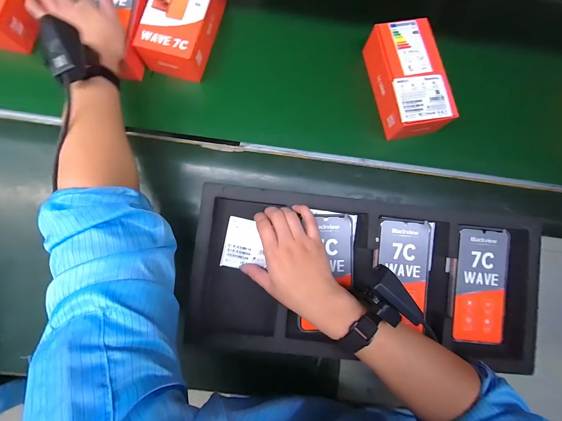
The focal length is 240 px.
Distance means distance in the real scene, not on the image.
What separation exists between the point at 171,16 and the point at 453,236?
54.8 centimetres

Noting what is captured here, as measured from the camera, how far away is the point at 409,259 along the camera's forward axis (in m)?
0.34

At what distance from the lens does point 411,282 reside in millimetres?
337

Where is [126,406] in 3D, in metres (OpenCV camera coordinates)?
(-0.105, 0.134, 0.162)

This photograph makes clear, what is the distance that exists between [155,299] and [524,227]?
0.47 m

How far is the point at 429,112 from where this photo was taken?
37.8cm

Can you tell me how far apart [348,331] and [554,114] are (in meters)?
0.67

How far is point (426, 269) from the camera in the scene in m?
0.34

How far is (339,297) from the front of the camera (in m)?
0.27

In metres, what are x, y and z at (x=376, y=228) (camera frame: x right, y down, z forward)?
(0.135, 0.026, 0.337)

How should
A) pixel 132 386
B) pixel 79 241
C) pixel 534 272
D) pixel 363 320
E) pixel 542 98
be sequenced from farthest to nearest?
1. pixel 542 98
2. pixel 534 272
3. pixel 363 320
4. pixel 79 241
5. pixel 132 386

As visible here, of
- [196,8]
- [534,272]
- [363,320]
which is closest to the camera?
[363,320]

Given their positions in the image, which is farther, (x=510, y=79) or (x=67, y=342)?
(x=510, y=79)

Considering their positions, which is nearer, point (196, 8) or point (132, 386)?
point (132, 386)

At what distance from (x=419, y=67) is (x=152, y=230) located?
0.46m

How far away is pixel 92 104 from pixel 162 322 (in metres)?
0.26

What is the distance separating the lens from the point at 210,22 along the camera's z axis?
0.41m

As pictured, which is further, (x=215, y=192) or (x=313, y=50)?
(x=313, y=50)

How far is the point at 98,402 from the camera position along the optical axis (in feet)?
0.52

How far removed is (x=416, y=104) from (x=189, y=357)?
0.53 meters

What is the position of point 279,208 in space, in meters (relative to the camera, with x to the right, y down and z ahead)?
(-0.003, -0.002, 0.323)

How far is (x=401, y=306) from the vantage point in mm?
260

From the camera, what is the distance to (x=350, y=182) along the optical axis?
401mm
